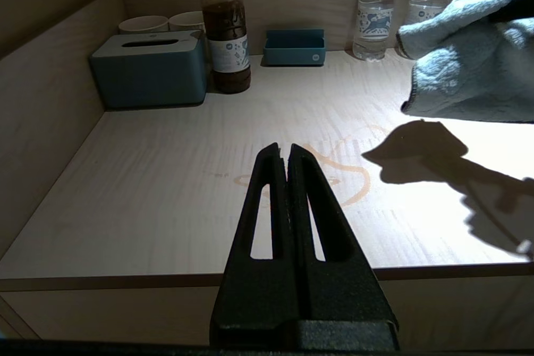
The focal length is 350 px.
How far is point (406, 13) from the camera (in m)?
0.64
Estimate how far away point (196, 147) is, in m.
0.47
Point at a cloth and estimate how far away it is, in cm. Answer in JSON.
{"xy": [485, 74], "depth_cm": 30.2}
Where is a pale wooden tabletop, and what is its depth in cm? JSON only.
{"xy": [151, 185], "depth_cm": 41.5}
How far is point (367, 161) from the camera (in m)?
0.42
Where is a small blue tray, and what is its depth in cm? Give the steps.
Pixel: (294, 47)
Edge pixels: (263, 47), (324, 47)
Apparent size = 324 - 263 = 61 px
True size ~ 12.0 cm
Distance from the camera = focal length * true size / apparent size = 350 * 12.0 / 61 = 68.9 cm
